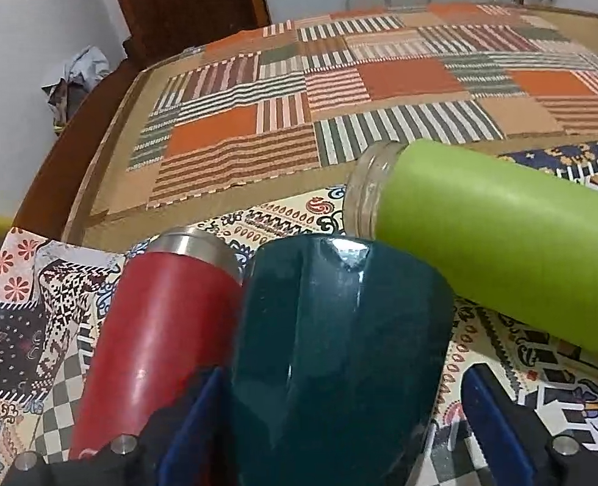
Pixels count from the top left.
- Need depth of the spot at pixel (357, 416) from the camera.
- 8.4 centimetres
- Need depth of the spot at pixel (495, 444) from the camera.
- 7.4 centimetres
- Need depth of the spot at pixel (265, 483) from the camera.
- 8.3 centimetres
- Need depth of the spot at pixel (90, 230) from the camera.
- 56.7 centimetres
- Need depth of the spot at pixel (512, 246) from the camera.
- 11.3 centimetres
